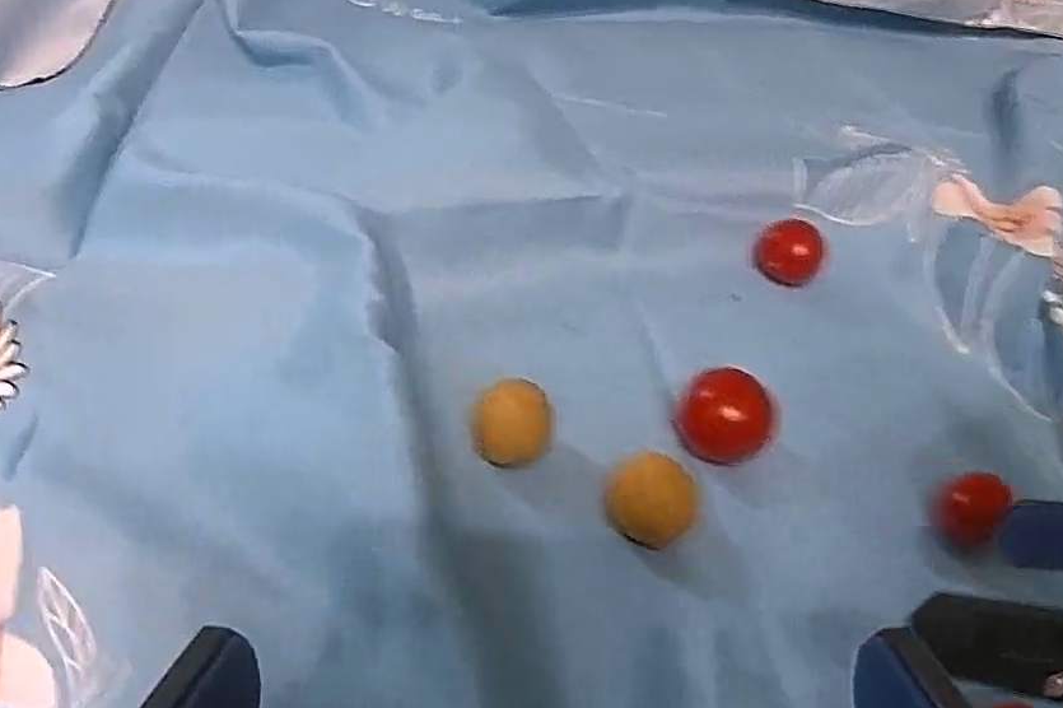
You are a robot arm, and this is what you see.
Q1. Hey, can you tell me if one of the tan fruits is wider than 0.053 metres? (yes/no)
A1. No.

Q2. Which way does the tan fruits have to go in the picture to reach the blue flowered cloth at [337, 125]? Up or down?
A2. Up.

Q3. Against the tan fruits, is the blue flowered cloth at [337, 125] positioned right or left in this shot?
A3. Left.

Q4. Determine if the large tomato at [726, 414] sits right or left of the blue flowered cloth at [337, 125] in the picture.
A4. Right.

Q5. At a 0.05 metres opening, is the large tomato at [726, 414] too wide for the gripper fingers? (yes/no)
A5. No.

